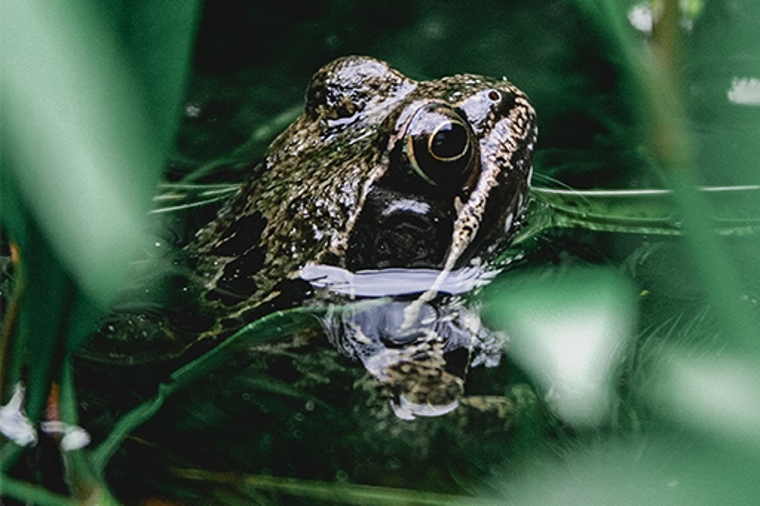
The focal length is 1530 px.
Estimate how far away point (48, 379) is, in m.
0.139
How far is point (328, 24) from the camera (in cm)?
23.4
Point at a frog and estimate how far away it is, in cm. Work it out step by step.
Position in the image: (364, 230)
Opposite edges: (92, 359), (533, 115)
Size in pixels = √((533 − 92)² + (359 − 115)²) = 504 px
True size ≈ 6.1 cm
Depth = focal length × true size ÷ size in pixels = 1530 × 6.1 ÷ 504 = 18.5 cm
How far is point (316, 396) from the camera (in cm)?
17.0
